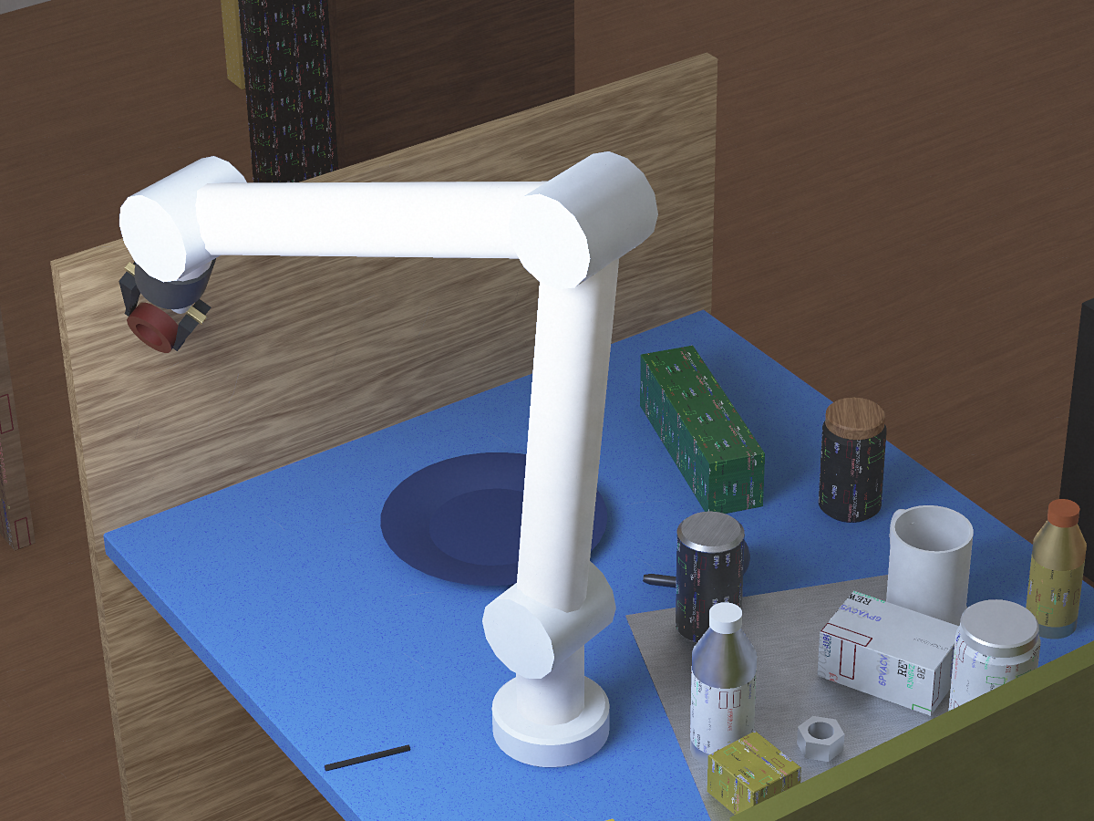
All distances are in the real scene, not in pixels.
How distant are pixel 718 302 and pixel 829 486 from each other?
194.6 cm

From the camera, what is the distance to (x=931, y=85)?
5398 mm

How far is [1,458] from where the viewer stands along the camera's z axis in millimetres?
4003

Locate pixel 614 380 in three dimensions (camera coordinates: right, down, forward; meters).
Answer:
(0.078, -0.034, 3.023)

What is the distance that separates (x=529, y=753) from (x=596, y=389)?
0.402m

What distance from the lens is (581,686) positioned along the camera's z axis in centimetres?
246.5

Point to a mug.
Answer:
(930, 561)

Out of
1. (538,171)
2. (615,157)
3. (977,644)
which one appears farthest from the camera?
(538,171)

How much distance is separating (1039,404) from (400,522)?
1908 millimetres

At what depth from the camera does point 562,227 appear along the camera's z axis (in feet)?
6.977

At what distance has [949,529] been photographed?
2629mm

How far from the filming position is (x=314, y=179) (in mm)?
2751

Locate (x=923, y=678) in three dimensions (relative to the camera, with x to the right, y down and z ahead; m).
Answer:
(0.357, 0.254, 2.503)

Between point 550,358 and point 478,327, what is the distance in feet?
2.413

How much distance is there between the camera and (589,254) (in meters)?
2.120

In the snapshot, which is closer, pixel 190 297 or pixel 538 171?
pixel 190 297

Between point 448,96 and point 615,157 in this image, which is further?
point 448,96

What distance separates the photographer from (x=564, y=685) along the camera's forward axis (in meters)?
2.444
